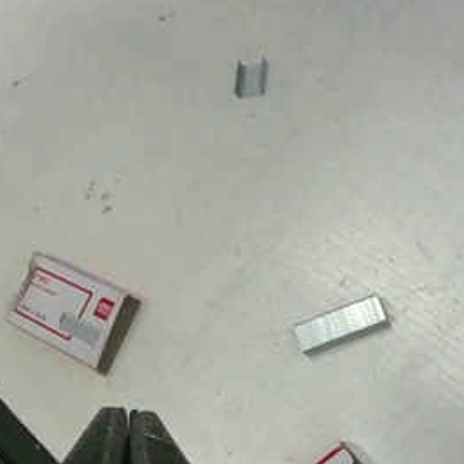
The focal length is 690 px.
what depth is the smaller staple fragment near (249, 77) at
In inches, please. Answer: 13.0in
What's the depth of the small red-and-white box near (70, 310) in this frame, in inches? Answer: 13.4in
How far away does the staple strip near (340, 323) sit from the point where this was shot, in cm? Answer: 28.2cm
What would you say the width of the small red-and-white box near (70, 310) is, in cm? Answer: 4.0cm
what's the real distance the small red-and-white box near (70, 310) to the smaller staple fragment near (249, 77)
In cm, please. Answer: 14.2cm
